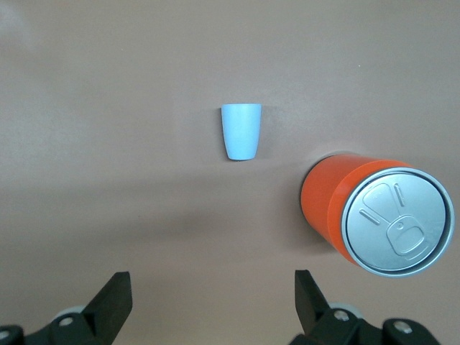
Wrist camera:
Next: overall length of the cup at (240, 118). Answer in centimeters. about 10.9cm
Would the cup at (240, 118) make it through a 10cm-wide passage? yep
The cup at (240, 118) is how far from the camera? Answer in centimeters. about 51.7cm
